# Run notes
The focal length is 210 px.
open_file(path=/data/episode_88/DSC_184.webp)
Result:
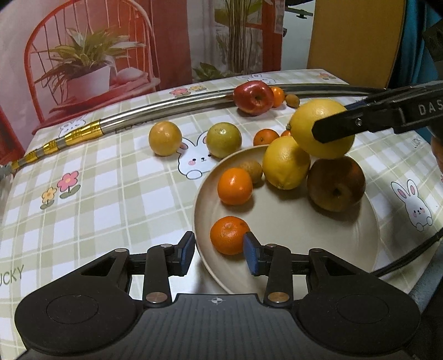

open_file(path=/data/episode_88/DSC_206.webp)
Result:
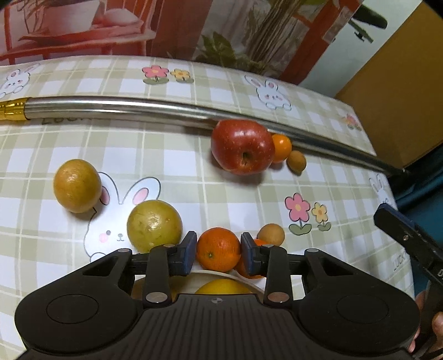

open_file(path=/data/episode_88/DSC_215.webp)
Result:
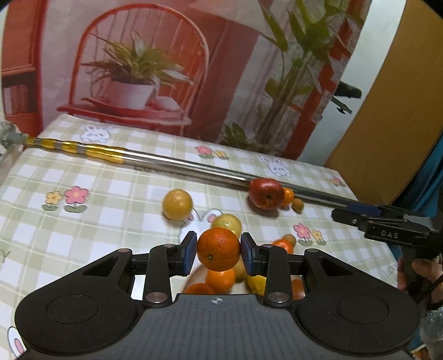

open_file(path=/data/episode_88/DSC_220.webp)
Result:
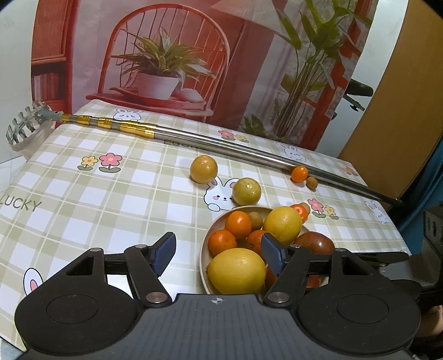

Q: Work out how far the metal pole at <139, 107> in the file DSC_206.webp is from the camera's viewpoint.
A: Somewhere near 0.189 m.
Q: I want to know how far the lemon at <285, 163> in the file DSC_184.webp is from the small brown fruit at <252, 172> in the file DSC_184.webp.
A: Estimated: 0.037 m.
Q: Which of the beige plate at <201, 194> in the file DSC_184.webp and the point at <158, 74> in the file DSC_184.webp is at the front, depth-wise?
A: It's the beige plate at <201, 194> in the file DSC_184.webp.
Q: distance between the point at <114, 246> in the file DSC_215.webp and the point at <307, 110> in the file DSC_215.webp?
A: approx 0.751 m
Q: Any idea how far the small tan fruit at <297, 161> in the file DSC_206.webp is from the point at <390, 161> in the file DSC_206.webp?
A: It's about 0.435 m.
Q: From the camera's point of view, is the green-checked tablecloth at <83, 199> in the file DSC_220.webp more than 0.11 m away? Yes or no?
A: yes
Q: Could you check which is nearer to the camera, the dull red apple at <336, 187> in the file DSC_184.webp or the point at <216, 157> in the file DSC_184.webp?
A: The dull red apple at <336, 187> in the file DSC_184.webp is nearer.
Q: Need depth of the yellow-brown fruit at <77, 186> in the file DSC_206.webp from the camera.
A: That's 0.124 m.
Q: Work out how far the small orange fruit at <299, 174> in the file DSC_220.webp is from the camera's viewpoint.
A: I'd say 0.409 m.
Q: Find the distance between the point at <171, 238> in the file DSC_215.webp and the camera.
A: It's 0.270 m away.
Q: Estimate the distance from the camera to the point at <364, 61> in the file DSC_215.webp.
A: It's about 0.752 m away.
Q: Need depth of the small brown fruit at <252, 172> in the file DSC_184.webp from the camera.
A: Its depth is about 0.210 m.
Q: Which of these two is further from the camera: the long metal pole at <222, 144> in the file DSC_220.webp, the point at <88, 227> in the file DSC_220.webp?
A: The long metal pole at <222, 144> in the file DSC_220.webp is farther.
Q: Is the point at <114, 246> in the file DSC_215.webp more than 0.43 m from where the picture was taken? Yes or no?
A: no
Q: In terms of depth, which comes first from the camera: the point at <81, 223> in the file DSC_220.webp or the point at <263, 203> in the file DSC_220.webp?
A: Pretty sure it's the point at <81, 223> in the file DSC_220.webp.
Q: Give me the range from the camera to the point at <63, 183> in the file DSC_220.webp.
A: 0.244 m, roughly.
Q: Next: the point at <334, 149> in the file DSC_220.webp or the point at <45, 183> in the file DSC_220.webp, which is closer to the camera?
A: That's the point at <45, 183> in the file DSC_220.webp.
